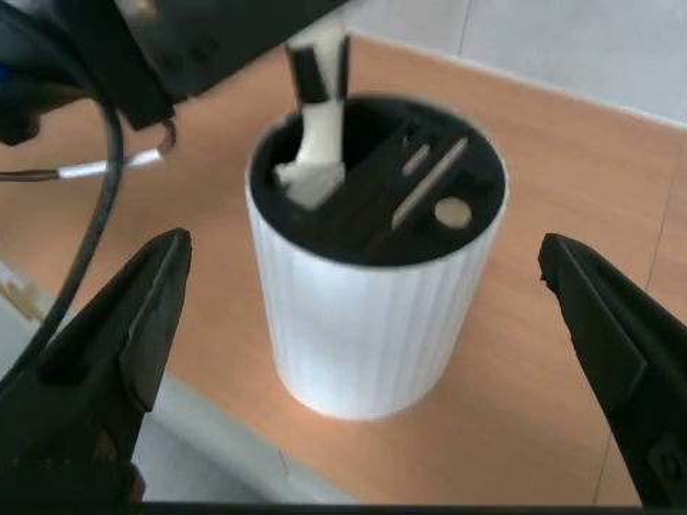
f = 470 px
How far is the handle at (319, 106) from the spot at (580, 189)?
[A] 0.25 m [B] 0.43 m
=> [B]
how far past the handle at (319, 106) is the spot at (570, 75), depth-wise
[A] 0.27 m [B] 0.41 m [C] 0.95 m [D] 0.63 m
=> [B]
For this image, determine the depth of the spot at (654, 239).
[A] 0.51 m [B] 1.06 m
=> [A]
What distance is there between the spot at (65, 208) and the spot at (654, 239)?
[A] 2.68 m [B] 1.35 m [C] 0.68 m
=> [C]
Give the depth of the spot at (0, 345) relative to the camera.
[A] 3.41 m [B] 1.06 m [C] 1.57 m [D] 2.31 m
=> [B]
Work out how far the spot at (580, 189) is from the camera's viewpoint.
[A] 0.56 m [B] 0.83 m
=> [A]
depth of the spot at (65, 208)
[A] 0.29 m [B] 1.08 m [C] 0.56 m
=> [C]
